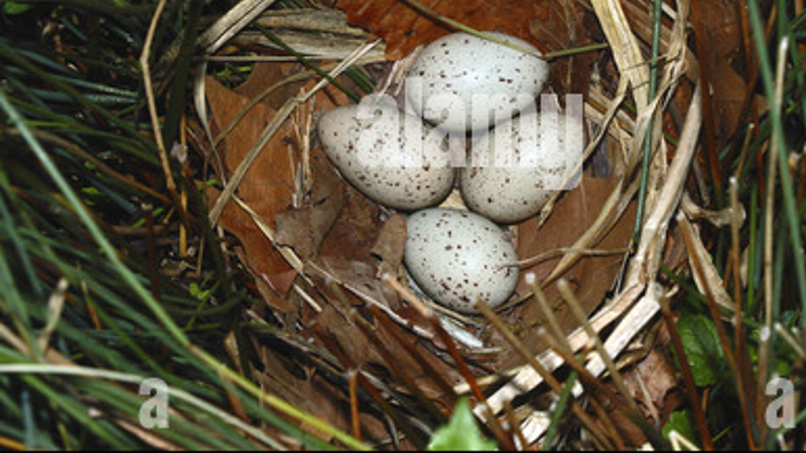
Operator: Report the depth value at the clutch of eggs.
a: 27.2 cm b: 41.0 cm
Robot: b: 41.0 cm
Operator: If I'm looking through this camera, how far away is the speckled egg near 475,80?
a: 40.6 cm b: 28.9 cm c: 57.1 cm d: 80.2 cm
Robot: a: 40.6 cm
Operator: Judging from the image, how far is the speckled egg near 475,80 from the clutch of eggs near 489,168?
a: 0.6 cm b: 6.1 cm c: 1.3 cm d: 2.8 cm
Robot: d: 2.8 cm
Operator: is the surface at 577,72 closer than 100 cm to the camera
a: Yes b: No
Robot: a: Yes
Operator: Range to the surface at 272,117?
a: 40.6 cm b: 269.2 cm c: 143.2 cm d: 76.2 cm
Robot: a: 40.6 cm
